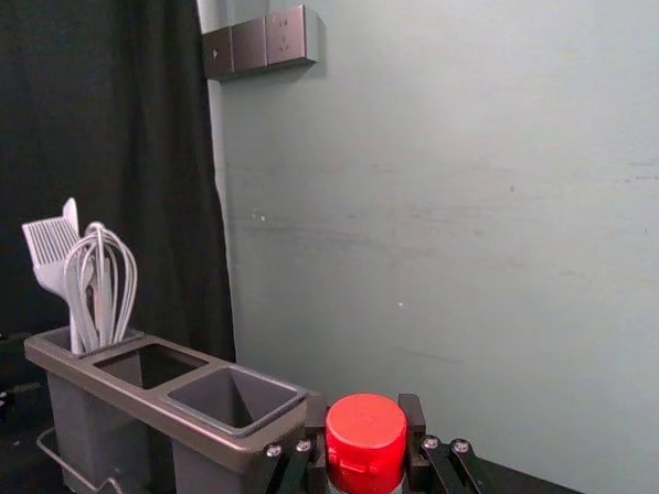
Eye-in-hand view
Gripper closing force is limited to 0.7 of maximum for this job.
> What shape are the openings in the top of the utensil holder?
Rectangular with rounded corners
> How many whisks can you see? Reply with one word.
One
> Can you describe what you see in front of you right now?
My gripper is holding a red, rounded object in front of a plain pale grey-green wall. To the left is a grey utensil holder with white utensils in it, including a whisk, and a dark curtain hangs behind it. A row of dark switch or socket panels is mounted high on the wall.
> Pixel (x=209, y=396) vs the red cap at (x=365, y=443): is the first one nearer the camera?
nope
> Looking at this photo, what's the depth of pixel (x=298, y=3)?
0.780 m
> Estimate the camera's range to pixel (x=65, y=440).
0.316 m
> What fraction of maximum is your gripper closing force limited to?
My gripper closing force is limited to 0.7 of maximum.
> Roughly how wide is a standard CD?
About 12 centimetres across
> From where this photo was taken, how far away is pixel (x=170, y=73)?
0.847 m
